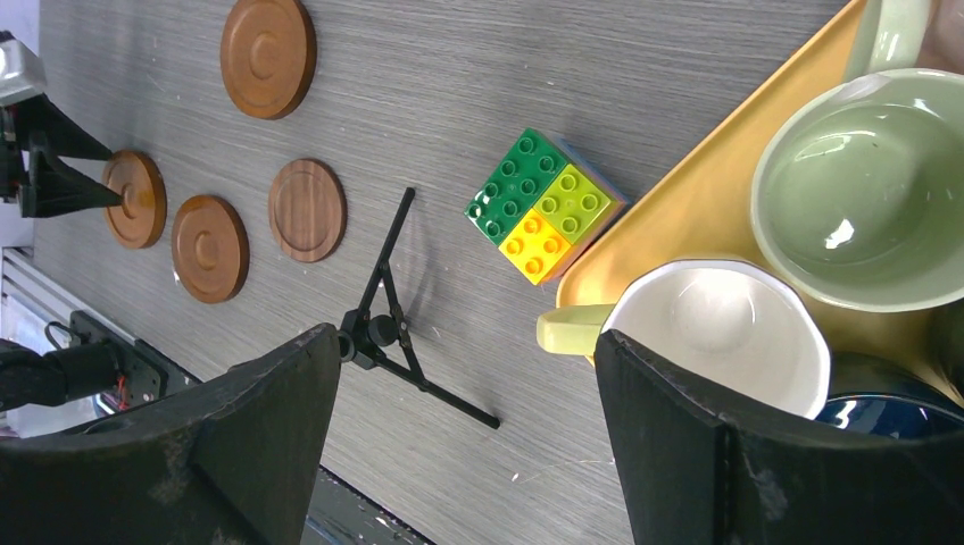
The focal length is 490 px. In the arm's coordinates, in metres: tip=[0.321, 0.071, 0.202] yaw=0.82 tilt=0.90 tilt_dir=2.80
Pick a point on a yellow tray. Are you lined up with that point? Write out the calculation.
Yellow tray: at (688, 221)
Spot straight below the gripper: (601, 287)
Offset right in the image ≈ 0.052 m
Offset up in the image ≈ 0.041 m
Image right, in the arm's axes = (cos(yaw), sin(yaw)) = (cos(0.82), sin(0.82)) = (0.682, 0.731)
Image up, in the arm's axes = (-sin(yaw), cos(yaw)) = (-0.731, 0.682)
Move = offset right × image right + offset up × image up = 0.052 × (0.682, 0.731) + 0.041 × (-0.731, 0.682) = (0.005, 0.066) m
Target = tip + move = (0.321, 0.071) + (0.005, 0.066) = (0.326, 0.137) m
Distance to move = √(0.005² + 0.066²) = 0.066 m
Lined up (within 0.02 m)? 0.066 ≥ 0.02, so no
